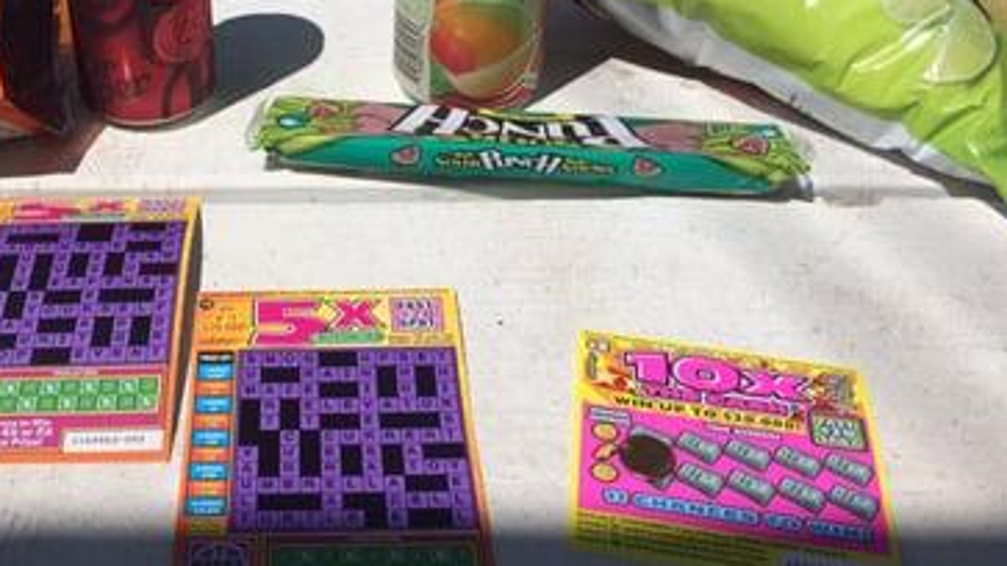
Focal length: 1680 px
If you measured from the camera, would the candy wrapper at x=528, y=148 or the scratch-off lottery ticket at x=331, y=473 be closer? the scratch-off lottery ticket
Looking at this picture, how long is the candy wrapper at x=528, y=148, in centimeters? 24.0 centimetres
